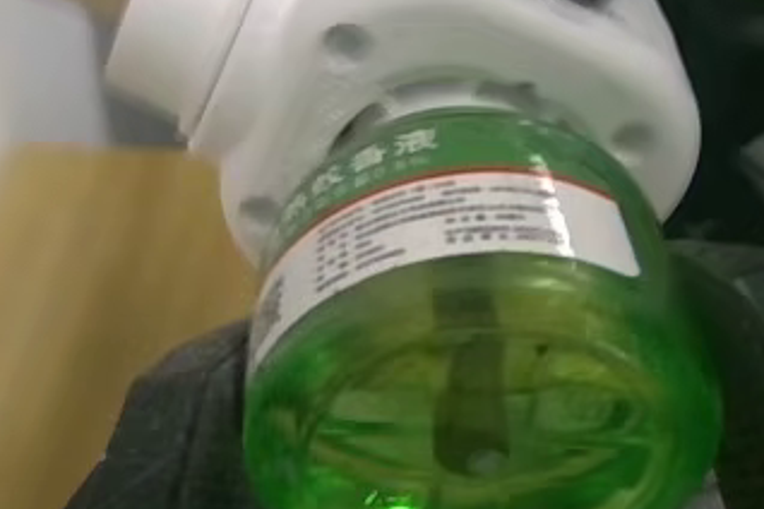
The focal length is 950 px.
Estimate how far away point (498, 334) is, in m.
0.076
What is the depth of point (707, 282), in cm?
8.7
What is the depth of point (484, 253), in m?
0.078
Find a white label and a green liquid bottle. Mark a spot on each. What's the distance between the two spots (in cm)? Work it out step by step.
White label: at (455, 214), depth ≈ 8.1 cm
Green liquid bottle: at (428, 450), depth ≈ 8.5 cm
Gap in the image plane ≈ 2.1 cm
Depth gap = 8.5 - 8.1 = 0.4 cm
Straight-line distance = √(gap in the image plane² + depth gap²) = √(2.1² + 0.4²) = 2.1 cm
